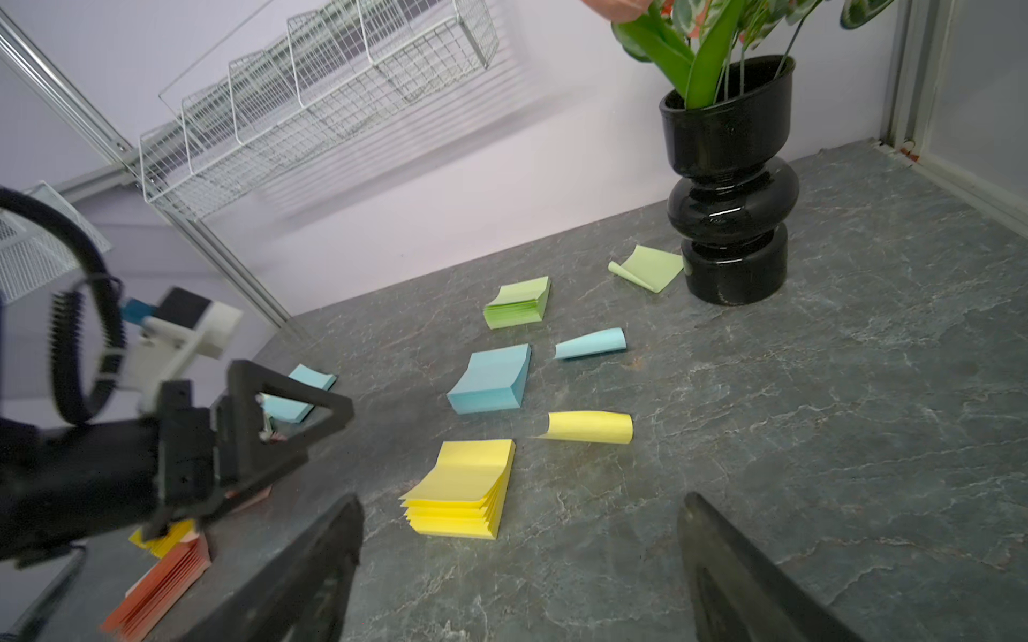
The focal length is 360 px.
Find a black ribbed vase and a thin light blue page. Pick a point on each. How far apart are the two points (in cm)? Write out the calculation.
Black ribbed vase: at (737, 192), depth ≈ 29.8 cm
Thin light blue page: at (608, 339), depth ≈ 37.7 cm
Difference across the image ≈ 14.7 cm
Depth difference = 37.7 − 29.8 = 7.9 cm
Total distance = √(difference across the image² + depth difference²) = √(14.7² + 7.9²) = 16.7 cm
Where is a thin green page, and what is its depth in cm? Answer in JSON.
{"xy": [651, 268], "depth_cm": 44.0}
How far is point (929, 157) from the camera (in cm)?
41.0
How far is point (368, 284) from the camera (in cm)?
78.3
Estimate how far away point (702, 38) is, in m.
0.217
